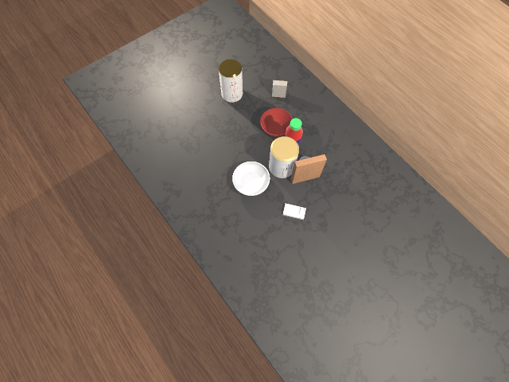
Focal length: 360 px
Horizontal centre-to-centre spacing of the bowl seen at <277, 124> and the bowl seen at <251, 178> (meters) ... 0.186 metres
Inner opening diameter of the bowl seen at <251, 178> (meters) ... 0.098 metres
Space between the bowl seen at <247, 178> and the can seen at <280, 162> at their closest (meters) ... 0.011 metres
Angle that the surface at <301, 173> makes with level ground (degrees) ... 90 deg
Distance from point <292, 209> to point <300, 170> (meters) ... 0.110 metres
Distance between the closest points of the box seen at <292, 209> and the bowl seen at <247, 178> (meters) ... 0.065 metres
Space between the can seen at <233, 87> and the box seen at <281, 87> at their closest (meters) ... 0.091 metres
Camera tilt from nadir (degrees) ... 23 deg
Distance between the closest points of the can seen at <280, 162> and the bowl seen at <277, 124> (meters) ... 0.041 metres
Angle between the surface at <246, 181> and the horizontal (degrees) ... 0 deg
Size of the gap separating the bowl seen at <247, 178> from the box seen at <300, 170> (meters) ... 0.060 metres
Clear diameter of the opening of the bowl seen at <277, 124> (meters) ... 0.089 metres
